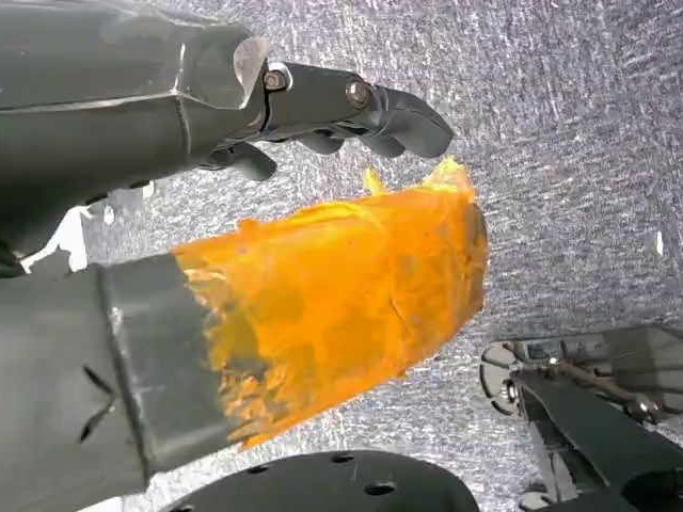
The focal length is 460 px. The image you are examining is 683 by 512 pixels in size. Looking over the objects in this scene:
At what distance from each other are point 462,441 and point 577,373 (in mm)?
223

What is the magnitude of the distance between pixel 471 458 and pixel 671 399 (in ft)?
0.825

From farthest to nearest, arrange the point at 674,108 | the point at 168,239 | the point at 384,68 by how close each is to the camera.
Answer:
the point at 168,239, the point at 384,68, the point at 674,108

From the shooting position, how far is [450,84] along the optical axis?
575 mm

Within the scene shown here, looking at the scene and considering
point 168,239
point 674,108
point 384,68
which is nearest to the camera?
point 674,108

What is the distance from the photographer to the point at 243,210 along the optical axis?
801mm

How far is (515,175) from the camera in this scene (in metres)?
0.535

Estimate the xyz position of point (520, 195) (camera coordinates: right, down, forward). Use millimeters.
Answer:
(208, -70, 535)

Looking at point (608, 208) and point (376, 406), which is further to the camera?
point (376, 406)

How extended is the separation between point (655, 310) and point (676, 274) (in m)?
0.041

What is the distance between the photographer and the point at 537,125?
20.39 inches

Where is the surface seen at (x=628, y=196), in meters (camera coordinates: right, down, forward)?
(0.294, -0.061, 0.469)

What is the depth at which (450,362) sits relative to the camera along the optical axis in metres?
0.606

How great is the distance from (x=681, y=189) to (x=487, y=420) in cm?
34.1

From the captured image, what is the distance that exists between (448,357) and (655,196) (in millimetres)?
301

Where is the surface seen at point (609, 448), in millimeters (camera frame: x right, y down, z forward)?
(139, 100, 236)

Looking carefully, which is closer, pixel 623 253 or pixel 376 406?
pixel 623 253

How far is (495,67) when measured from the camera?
1.776ft

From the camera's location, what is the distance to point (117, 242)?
1.056 meters

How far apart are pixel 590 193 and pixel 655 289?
0.117 meters

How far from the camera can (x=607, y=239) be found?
1.587 ft

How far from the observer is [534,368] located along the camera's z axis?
1.678ft

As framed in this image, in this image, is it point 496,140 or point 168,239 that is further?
point 168,239
